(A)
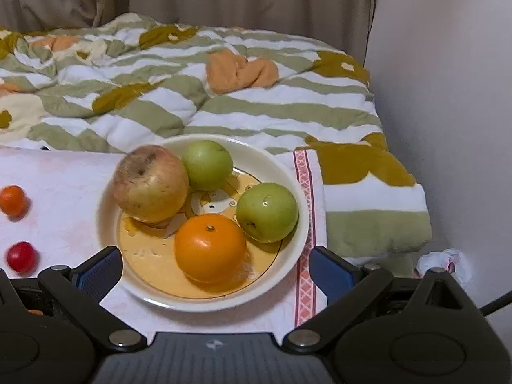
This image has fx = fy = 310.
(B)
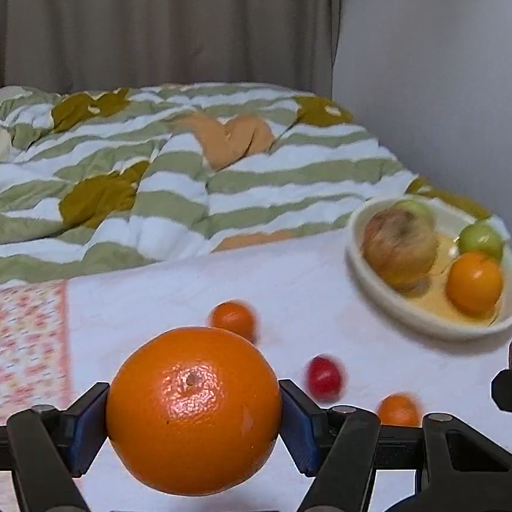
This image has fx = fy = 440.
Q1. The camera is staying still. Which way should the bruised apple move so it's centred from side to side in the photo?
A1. left

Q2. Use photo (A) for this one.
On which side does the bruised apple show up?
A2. left

